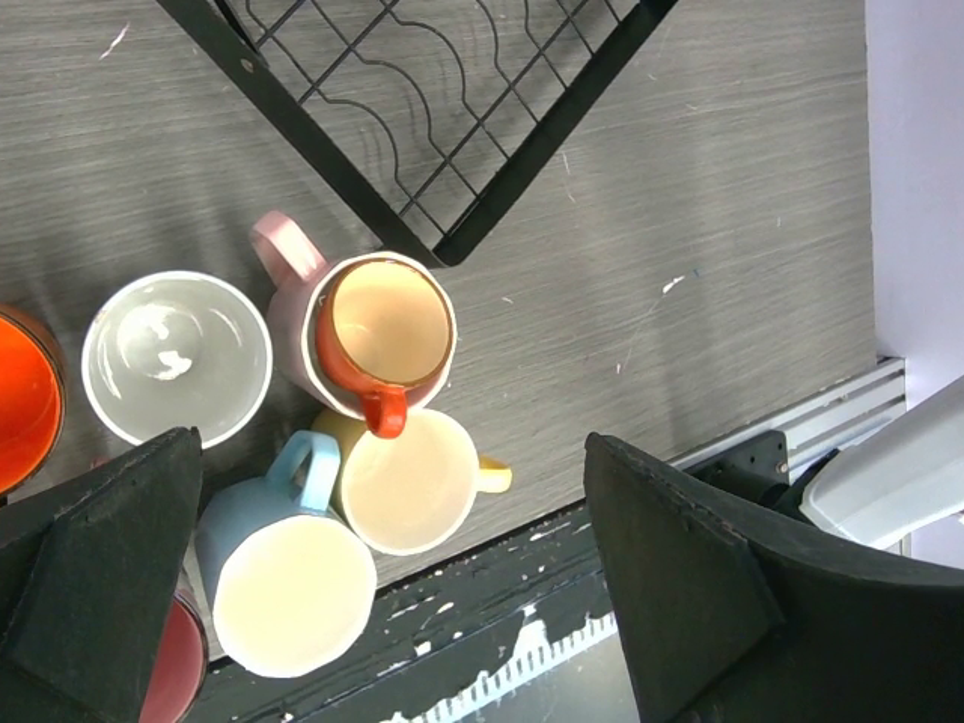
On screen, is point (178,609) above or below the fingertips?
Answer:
In the image, point (178,609) is below the fingertips.
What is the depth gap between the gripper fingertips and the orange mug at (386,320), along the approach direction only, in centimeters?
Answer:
Around 13.3 cm to go.
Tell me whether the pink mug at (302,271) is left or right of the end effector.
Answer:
Left!
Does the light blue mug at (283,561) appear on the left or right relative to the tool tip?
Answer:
My answer: left.
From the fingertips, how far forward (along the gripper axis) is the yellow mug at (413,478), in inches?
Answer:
Approximately 3.8 in.
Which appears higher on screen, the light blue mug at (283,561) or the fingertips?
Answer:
In the shot, the fingertips appear higher than the light blue mug at (283,561).
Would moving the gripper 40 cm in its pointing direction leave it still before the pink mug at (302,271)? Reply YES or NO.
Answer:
NO.
